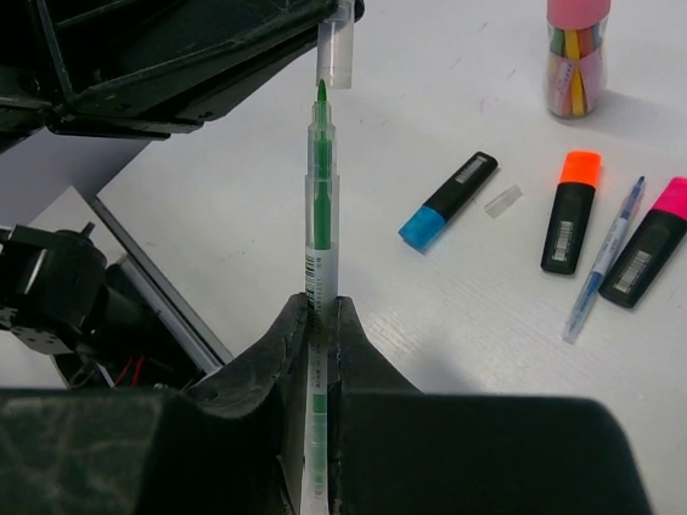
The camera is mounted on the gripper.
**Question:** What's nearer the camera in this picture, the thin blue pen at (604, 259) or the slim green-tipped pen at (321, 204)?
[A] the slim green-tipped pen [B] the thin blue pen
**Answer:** A

